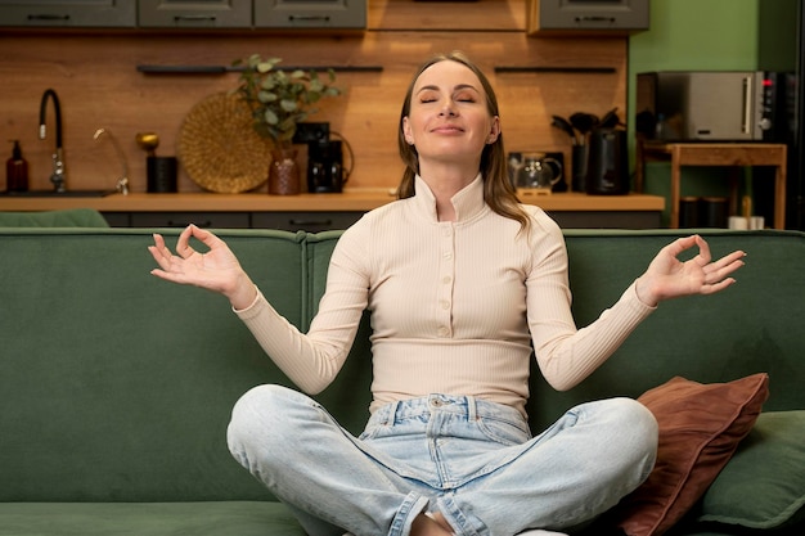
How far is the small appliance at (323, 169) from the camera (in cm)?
496.5
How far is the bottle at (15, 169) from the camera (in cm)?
505.9
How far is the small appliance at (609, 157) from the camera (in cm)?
482.0
